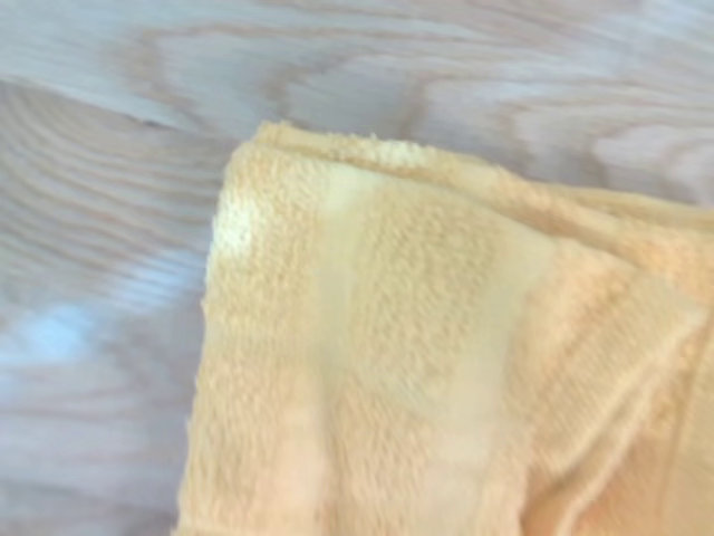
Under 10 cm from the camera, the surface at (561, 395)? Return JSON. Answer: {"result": false}
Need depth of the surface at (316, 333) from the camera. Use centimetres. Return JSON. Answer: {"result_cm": 17.2}
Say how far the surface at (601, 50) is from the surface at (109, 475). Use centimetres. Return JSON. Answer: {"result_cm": 19.4}
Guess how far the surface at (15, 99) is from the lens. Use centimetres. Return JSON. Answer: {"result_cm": 18.6}
